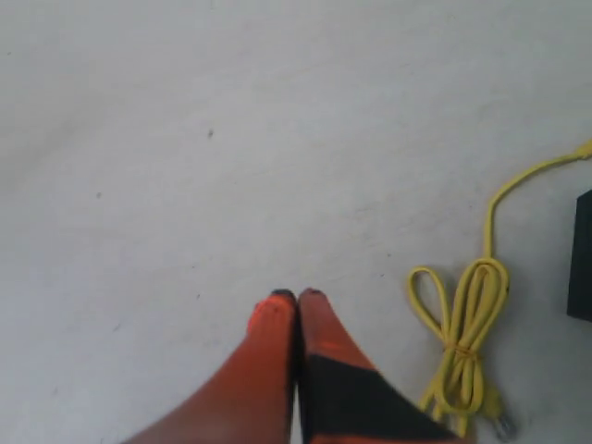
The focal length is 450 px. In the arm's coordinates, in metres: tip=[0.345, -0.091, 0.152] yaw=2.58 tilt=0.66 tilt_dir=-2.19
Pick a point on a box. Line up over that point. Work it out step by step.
Box: pixel (582, 268)
Spot straight below the gripper: (283, 334)
Offset right in the image ≈ 0.182 m
Offset up in the image ≈ 0.040 m
Image right, in the arm's axes = (cos(yaw), sin(yaw)) = (cos(2.58), sin(2.58)) = (-0.846, 0.533)
Image up, in the arm's axes = (-sin(yaw), cos(yaw)) = (-0.533, -0.846)
Move = offset right × image right + offset up × image up = 0.182 × (-0.846, 0.533) + 0.040 × (-0.533, -0.846) = (-0.175, 0.063) m
New position = tip + move = (0.345, -0.091) + (-0.175, 0.063) = (0.170, -0.028) m
Length of the move = √((-0.175)² + 0.063²) = 0.186 m
Lined up to begin with (within 0.02 m)? 0.186 ≥ 0.02, so no
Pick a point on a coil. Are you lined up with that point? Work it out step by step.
Coil: pixel (464, 319)
Spot straight below the gripper: (283, 334)
Offset right in the image ≈ 0.107 m
Offset up in the image ≈ 0.010 m
Image right, in the arm's axes = (cos(yaw), sin(yaw)) = (cos(2.58), sin(2.58)) = (-0.846, 0.533)
Image up, in the arm's axes = (-sin(yaw), cos(yaw)) = (-0.533, -0.846)
Move = offset right × image right + offset up × image up = 0.107 × (-0.846, 0.533) + 0.010 × (-0.533, -0.846) = (-0.096, 0.049) m
New position = tip + move = (0.345, -0.091) + (-0.096, 0.049) = (0.249, -0.042) m
Length of the move = √((-0.096)² + 0.049²) = 0.108 m
Lined up (within 0.02 m)? 0.108 ≥ 0.02, so no
